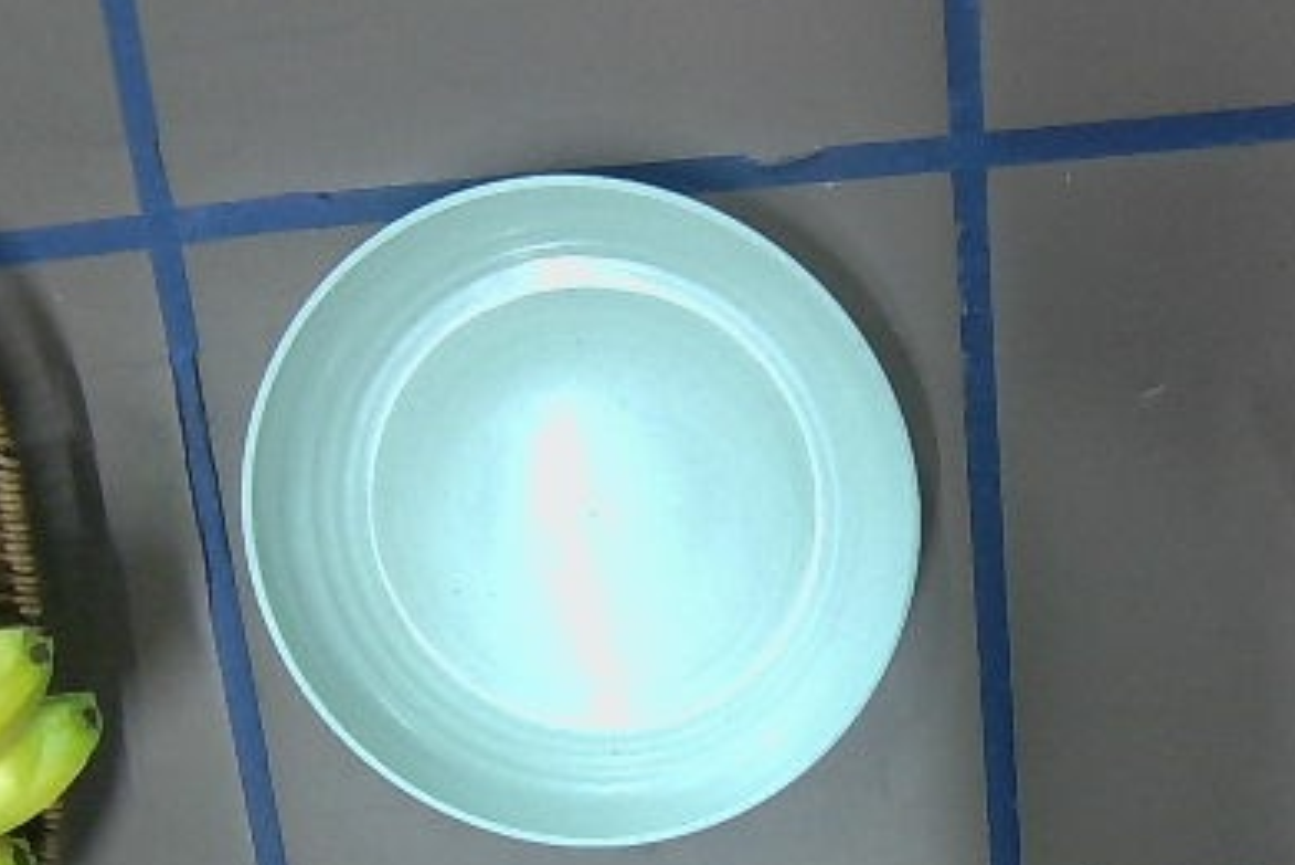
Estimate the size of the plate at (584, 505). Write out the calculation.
Physical size: about 19.6 cm
Opposite edges: (243, 510), (919, 510)
Size in the image = 919 - 243 = 676 px
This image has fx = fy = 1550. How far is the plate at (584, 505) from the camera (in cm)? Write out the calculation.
Depth = focal length * physical size / size in the image = 1550 * 19.6 / 676 = 44.9 cm
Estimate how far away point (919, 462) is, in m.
0.466
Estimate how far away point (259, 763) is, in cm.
49.6
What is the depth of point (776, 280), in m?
0.435
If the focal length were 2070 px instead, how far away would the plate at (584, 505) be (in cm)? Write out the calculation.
Depth = focal length * physical size / size in the image = 2070 * 19.6 / 676 = 60.0 cm
